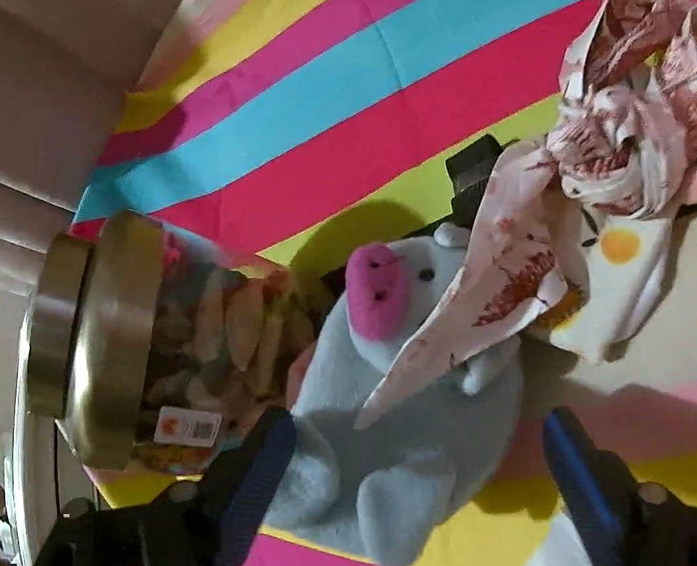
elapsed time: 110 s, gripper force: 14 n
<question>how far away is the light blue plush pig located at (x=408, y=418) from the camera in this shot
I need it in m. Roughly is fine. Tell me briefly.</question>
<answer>0.12 m, roughly.</answer>
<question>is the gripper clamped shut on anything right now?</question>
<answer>no, its jaws are open and not clamped on anything.</answer>
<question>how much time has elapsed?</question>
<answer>110 seconds have elapsed.</answer>
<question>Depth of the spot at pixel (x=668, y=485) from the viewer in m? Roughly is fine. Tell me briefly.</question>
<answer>0.09 m from the camera.</answer>
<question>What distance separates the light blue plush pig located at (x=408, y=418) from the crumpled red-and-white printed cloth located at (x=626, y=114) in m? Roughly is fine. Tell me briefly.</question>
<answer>Best guess: 0.11 m.</answer>
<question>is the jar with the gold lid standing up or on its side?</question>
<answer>it's lying on its side.</answer>
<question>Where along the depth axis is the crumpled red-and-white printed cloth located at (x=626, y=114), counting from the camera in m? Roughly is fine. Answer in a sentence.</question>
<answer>The crumpled red-and-white printed cloth located at (x=626, y=114) sits about 0.09 m away.</answer>
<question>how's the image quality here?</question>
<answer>a bit soft and grainy</answer>
